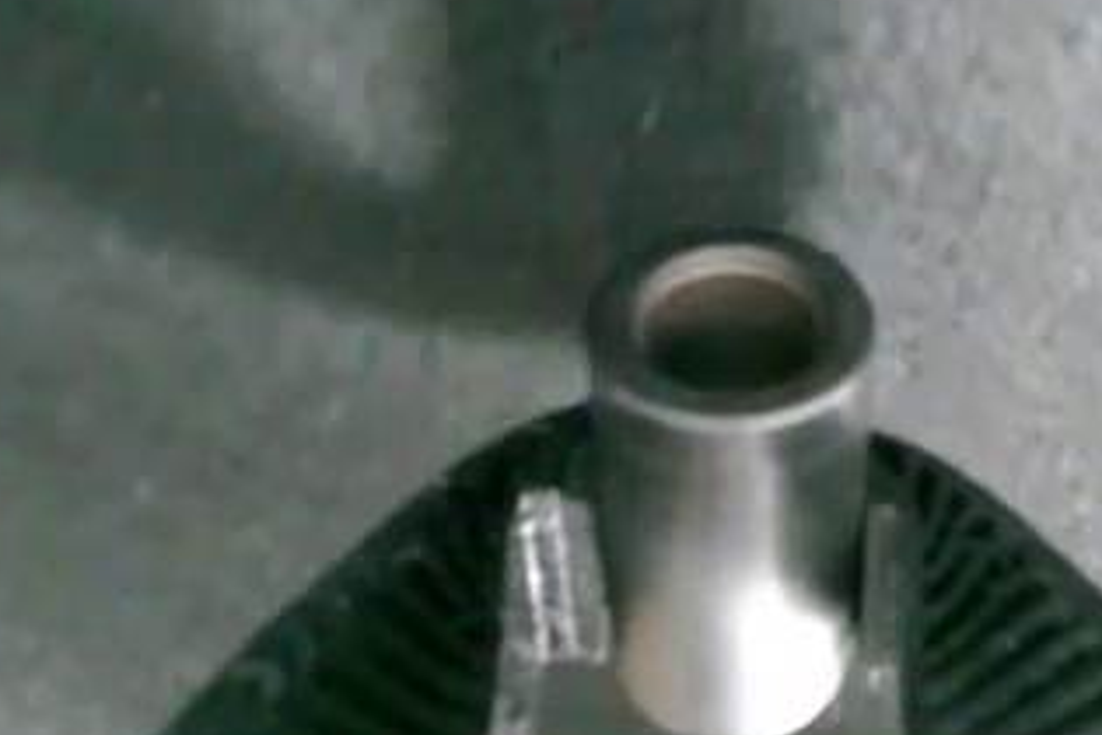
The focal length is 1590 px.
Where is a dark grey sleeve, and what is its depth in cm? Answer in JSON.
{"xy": [732, 439], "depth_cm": 10.3}
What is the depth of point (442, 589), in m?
0.106
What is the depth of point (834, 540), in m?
0.115
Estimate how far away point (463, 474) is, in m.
0.117
